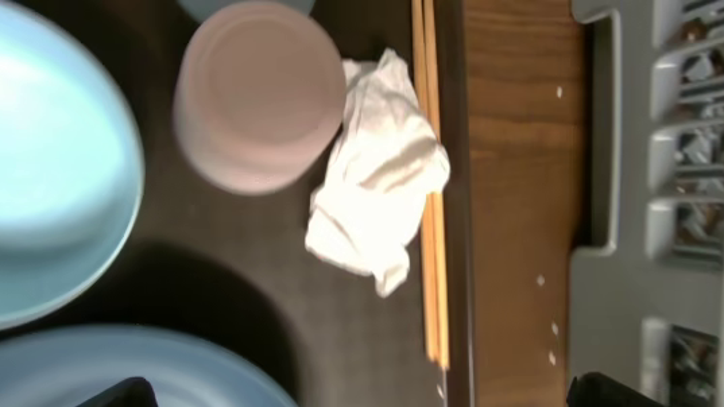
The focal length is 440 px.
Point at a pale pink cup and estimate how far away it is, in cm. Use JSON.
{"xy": [260, 89], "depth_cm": 15.0}
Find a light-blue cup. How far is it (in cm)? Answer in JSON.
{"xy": [35, 148], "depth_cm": 19.8}
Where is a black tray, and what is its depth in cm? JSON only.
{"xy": [216, 276], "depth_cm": 23.3}
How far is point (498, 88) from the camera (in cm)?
27.6
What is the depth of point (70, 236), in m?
0.203
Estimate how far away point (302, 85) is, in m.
0.154
